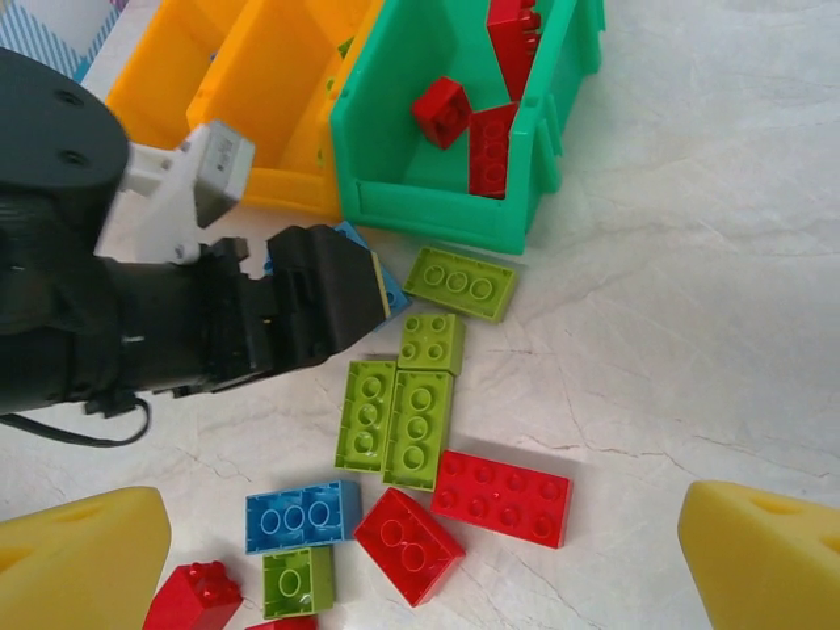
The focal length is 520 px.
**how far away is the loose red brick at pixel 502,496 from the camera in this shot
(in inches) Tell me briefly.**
9.7 in.

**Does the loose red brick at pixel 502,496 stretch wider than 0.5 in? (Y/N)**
Y

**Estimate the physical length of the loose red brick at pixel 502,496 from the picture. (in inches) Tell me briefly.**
Roughly 2.6 in.

